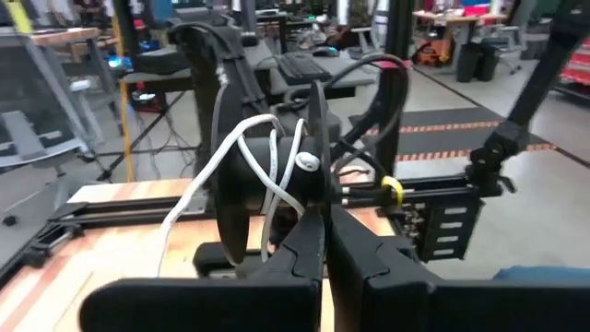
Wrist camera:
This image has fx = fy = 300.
<question>Give me the depth of the point at <556, 114>. Roughly is fine. Answer in a sentence.</question>
<answer>By my estimate, the point at <556, 114> is 2.8 meters from the camera.</answer>
<question>From the camera's point of view, which is nearer: the point at <419, 57> or the point at <61, 178>? Answer in a sentence.</question>
<answer>Of the two, the point at <419, 57> and the point at <61, 178>, the one nearest the camera is the point at <61, 178>.</answer>
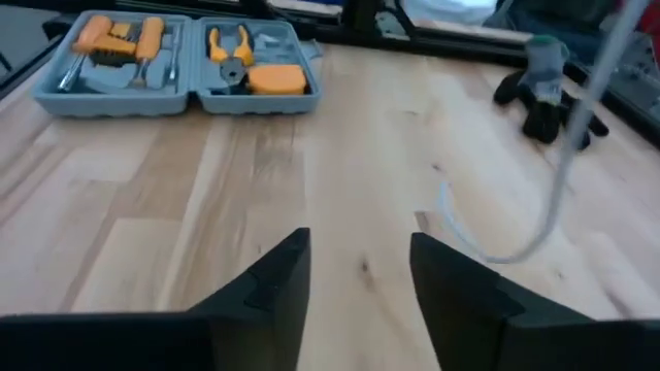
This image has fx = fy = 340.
<question>Give me the depth of the point at <571, 80>. Roughly is fine. Answer in a sentence.</question>
<answer>By my estimate, the point at <571, 80> is 0.5 meters from the camera.</answer>
<question>From the camera's point of view, which is nearer: the point at <361, 117> or the point at <241, 176>? Answer in a sentence.</question>
<answer>Of the two, the point at <361, 117> and the point at <241, 176>, the one nearest the camera is the point at <241, 176>.</answer>
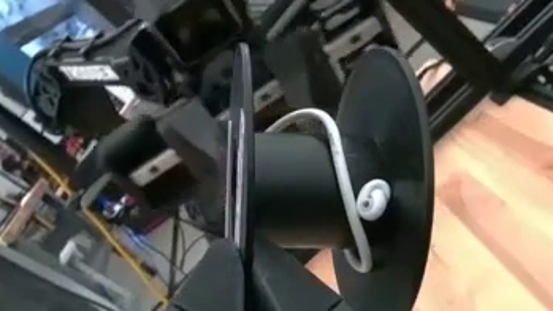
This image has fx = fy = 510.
<question>Give me the depth of the point at <41, 27>. Roughly is fine. Answer in a sentence.</question>
<answer>By my estimate, the point at <41, 27> is 1.1 meters from the camera.</answer>
<question>From the camera's point of view, which is nearer: the point at <501, 7> or the point at <471, 251>? Answer in a sentence.</question>
<answer>Of the two, the point at <501, 7> and the point at <471, 251>, the one nearest the camera is the point at <471, 251>.</answer>
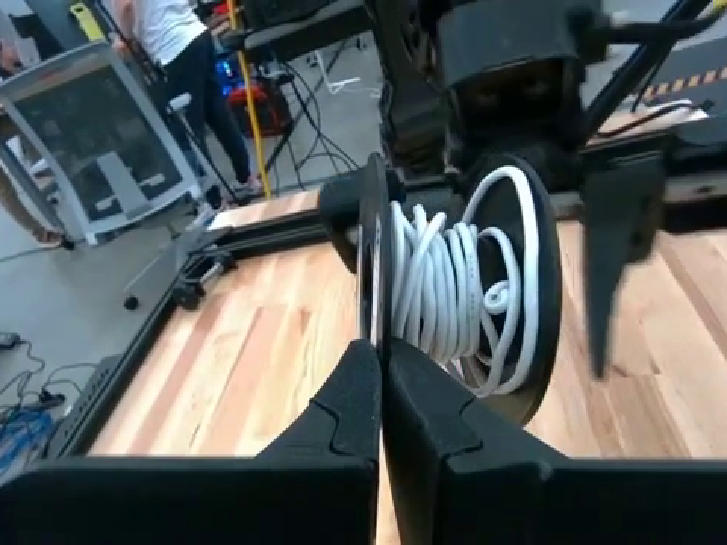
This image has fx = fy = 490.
<question>Give me the depth of the point at <64, 262>. Roughly is fine. Answer in a sentence.</question>
<answer>By my estimate, the point at <64, 262> is 3.1 meters from the camera.</answer>
<question>From the camera's point of view, which is nearer: the point at <367, 453> or the point at <93, 288>? Answer in a sentence.</question>
<answer>Of the two, the point at <367, 453> and the point at <93, 288>, the one nearest the camera is the point at <367, 453>.</answer>
